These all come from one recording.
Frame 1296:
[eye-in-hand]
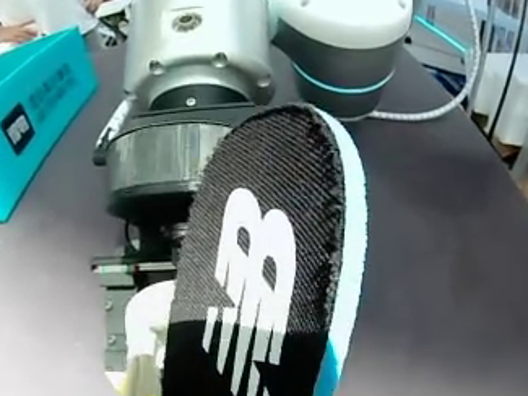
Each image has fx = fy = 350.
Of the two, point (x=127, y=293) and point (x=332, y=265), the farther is point (x=127, y=293).
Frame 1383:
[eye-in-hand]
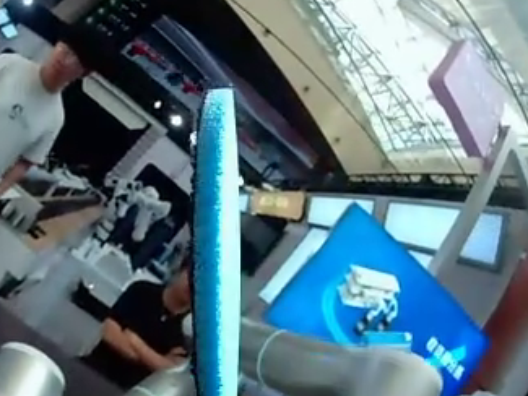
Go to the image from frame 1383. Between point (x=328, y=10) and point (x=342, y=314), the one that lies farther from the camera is point (x=328, y=10).
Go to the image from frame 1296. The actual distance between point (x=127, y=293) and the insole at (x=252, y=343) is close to 5 in.
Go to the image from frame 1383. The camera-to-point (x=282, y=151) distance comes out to 234 in.
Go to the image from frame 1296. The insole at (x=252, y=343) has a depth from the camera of 3 in.
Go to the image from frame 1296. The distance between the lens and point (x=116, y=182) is 5 in.
